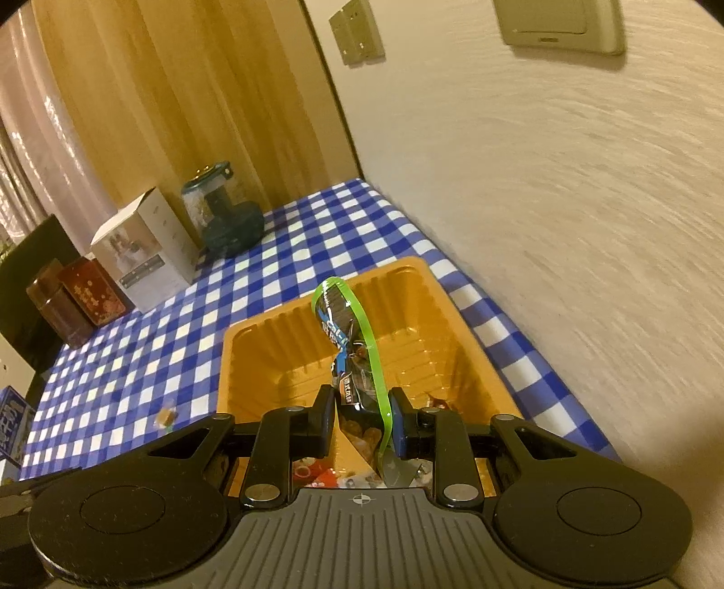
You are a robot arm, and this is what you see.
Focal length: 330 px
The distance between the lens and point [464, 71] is 0.199 metres.
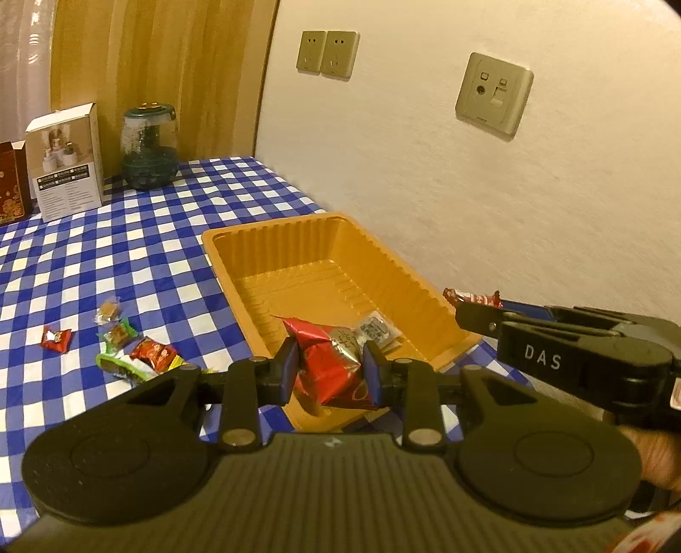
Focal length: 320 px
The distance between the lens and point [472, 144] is 0.344 metres.
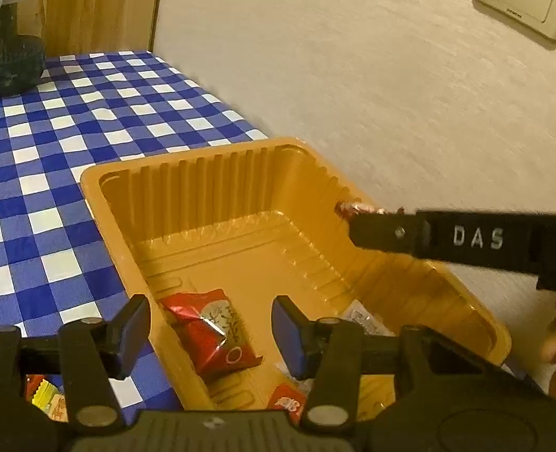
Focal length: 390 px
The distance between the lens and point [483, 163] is 0.314 metres.
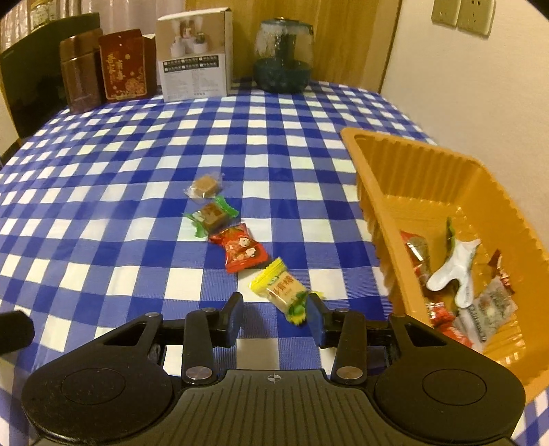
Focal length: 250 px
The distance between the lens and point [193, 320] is 0.084 metres.
